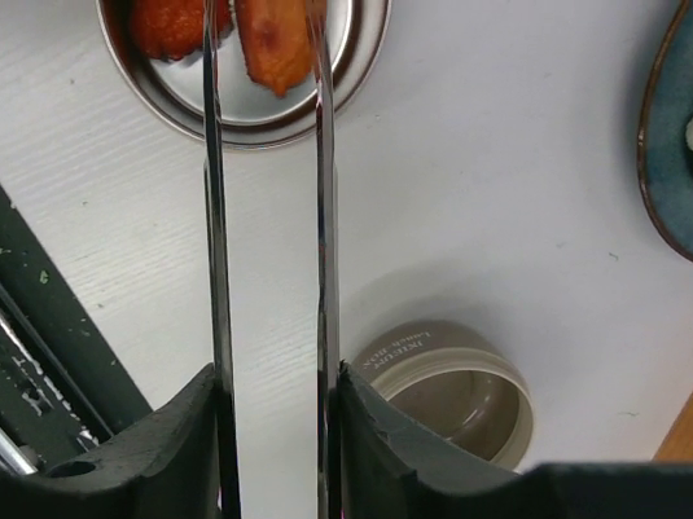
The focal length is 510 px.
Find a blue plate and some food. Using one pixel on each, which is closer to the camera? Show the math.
Blue plate: pixel (671, 96), depth: about 25.3 cm
Food: pixel (275, 35), depth: about 21.2 cm
Depths: 21.2 < 25.3
Closer to the camera: food
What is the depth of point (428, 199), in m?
0.282
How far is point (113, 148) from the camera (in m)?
0.253
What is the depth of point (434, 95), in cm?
25.7
